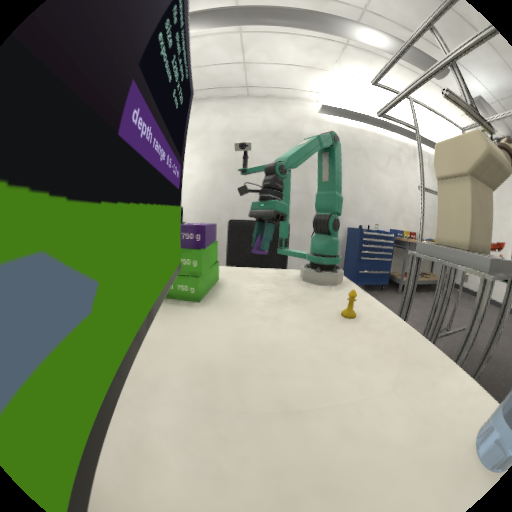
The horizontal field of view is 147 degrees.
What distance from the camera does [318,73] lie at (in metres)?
1.882

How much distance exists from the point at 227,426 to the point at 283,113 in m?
3.669

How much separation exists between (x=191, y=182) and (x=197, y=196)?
0.264 m

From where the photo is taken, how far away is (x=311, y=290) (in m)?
0.631

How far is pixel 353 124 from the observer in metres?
2.706

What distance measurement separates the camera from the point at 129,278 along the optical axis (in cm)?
10.6

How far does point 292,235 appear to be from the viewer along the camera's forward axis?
10.161 ft

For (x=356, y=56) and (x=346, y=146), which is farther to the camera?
(x=346, y=146)

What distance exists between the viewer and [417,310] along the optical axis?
1984 mm

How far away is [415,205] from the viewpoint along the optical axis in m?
2.917

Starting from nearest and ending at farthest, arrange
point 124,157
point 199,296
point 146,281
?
point 124,157 < point 146,281 < point 199,296

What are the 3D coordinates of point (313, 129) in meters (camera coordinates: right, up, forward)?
(0.958, 2.108, 2.766)

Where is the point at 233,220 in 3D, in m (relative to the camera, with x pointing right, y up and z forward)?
(-0.155, 0.245, 1.357)

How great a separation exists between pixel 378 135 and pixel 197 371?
163.59 inches

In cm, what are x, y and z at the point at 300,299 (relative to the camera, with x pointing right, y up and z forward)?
(12.8, -12.5, 55.3)

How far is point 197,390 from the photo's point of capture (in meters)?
0.214

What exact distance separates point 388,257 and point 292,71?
3.143 metres

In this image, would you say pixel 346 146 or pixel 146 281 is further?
pixel 346 146

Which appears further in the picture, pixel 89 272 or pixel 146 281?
pixel 146 281

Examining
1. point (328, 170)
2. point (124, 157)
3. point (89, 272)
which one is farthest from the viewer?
point (328, 170)

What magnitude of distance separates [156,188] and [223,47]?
2841mm

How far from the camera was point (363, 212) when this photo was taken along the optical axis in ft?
9.816

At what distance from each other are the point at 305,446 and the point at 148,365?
244mm
